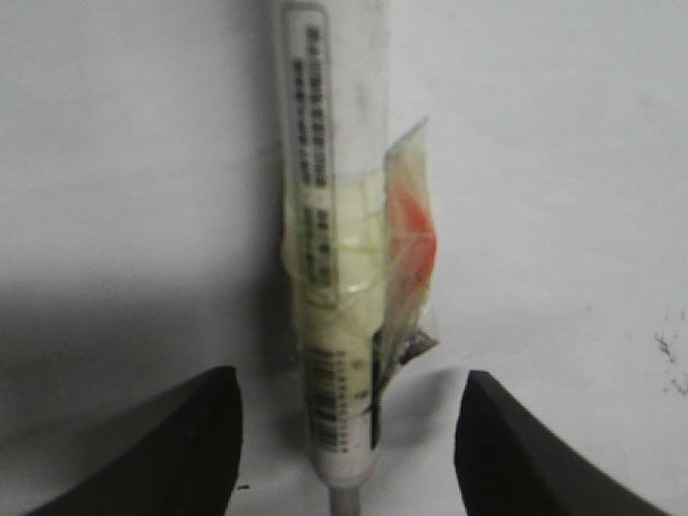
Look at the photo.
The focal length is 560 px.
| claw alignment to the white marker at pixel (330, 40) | left: 0.003 metres and up: 0.072 metres |
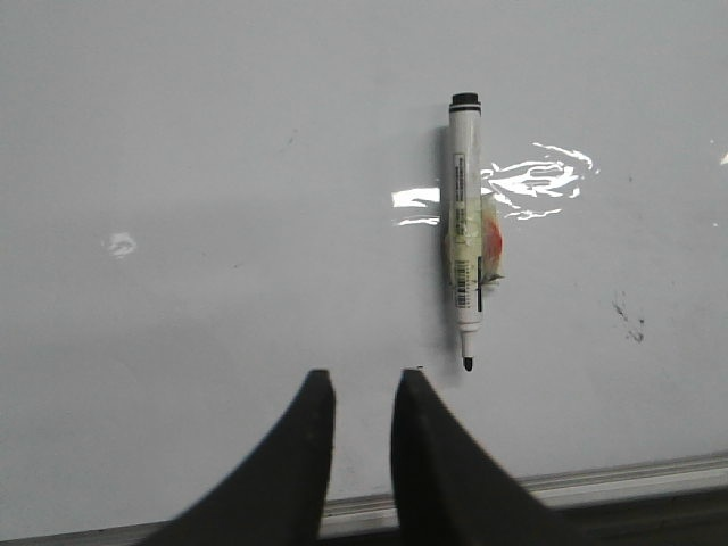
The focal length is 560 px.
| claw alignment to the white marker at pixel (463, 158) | right: 0.050 metres and up: 0.019 metres |
